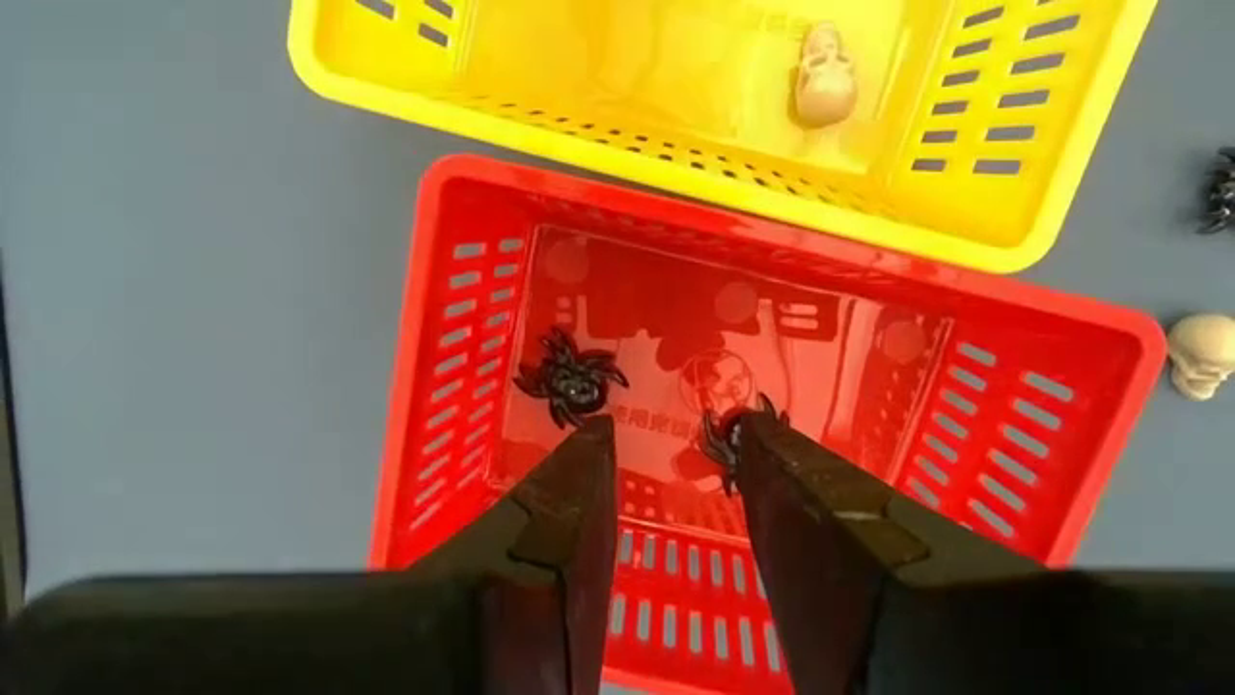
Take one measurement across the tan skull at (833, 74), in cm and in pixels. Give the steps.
True size ≈ 1.4 cm
Edge pixels: (795, 74), (855, 74)
Size in pixels = 855 - 795 = 60 px
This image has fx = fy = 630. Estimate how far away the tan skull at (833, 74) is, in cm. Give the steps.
Depth = focal length · true size / size in pixels = 630 · 1.4 / 60 = 14.7 cm
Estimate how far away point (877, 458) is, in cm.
19.1
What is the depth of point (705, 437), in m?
0.193
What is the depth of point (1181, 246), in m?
0.174
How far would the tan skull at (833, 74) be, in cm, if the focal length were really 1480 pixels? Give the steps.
Depth = focal length · true size / size in pixels = 1480 · 1.4 / 60 = 34.5 cm
